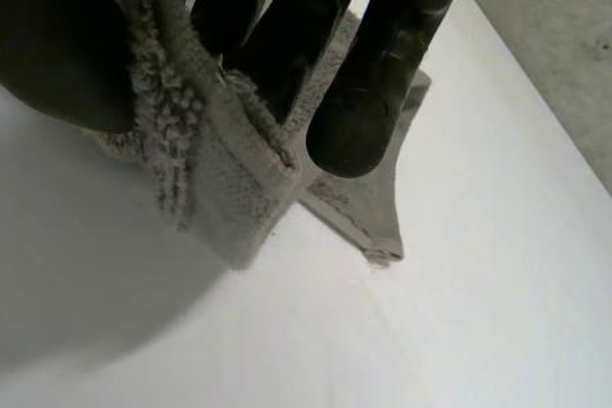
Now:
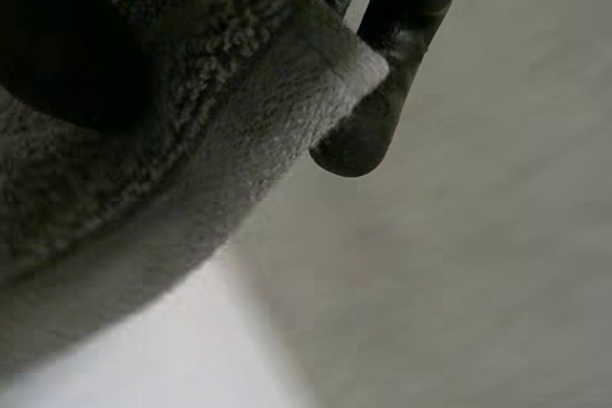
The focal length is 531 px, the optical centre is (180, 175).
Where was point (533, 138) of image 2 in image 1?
out of view
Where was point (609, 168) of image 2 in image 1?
out of view
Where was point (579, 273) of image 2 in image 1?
out of view
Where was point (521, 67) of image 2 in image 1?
out of view
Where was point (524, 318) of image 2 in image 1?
out of view
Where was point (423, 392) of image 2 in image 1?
out of view
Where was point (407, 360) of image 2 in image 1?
out of view
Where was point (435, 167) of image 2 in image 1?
out of view
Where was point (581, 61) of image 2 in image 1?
out of view
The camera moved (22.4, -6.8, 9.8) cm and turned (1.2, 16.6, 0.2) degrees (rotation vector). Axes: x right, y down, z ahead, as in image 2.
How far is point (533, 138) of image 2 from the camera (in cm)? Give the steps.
In image 1: out of view, so can't triangulate
Estimated depth ~ 46.4 cm
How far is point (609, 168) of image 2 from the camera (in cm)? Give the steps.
In image 1: out of view, so can't triangulate
Estimated depth ~ 44.0 cm
